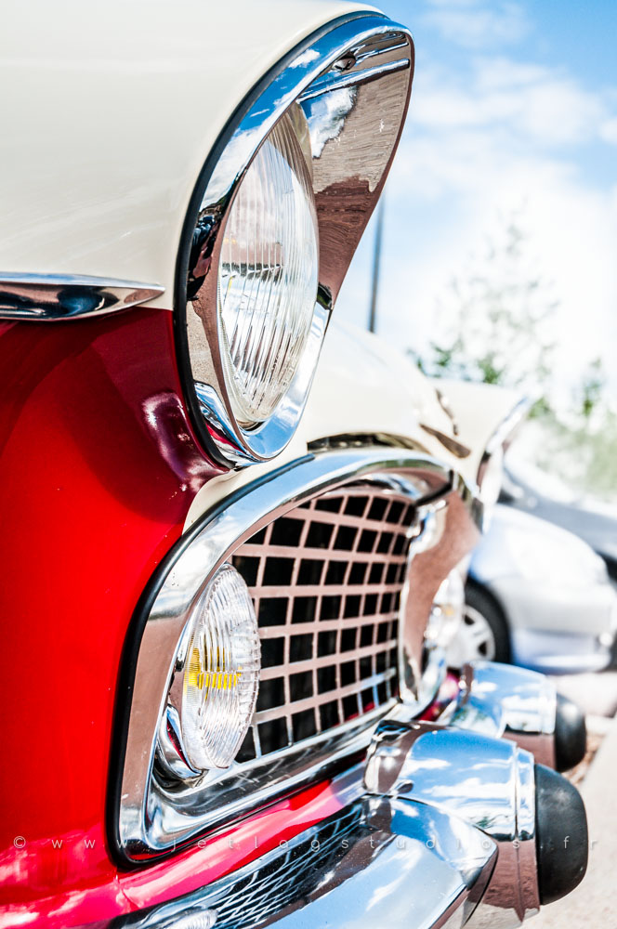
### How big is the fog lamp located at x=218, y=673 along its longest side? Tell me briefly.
Roughly 115 mm at its longest.

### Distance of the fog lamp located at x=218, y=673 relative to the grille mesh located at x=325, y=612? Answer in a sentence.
I get 252 mm.

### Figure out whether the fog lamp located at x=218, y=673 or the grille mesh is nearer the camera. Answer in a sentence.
The closer one is the fog lamp.

